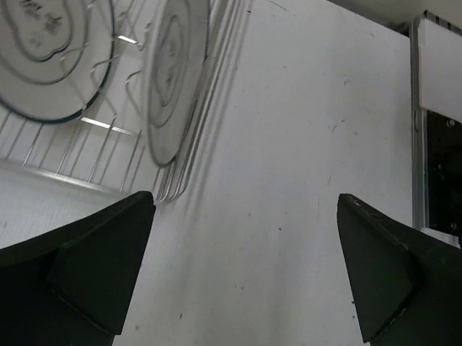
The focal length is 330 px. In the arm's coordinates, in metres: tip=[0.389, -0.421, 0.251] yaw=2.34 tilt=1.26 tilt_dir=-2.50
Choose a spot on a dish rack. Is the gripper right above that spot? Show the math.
Dish rack: at (97, 151)
Going straight down, the gripper lands at: (175, 248)
Error right in the image ~ -0.092 m
Error up in the image ~ 0.098 m
Image right, in the arm's axes = (cos(yaw), sin(yaw)) = (cos(2.34), sin(2.34)) = (-0.696, 0.718)
Image up, in the arm's axes = (-sin(yaw), cos(yaw)) = (-0.718, -0.696)
Move = error right * image right + error up * image up = -0.092 * (-0.696, 0.718) + 0.098 * (-0.718, -0.696) = (-0.006, -0.134) m
New position = tip + move = (0.389, -0.421) + (-0.006, -0.134) = (0.383, -0.555) m
Distance to move = sqrt((-0.006)**2 + (-0.134)**2) = 0.134 m
Lined up (within 0.02 m)? 0.134 >= 0.02, so no
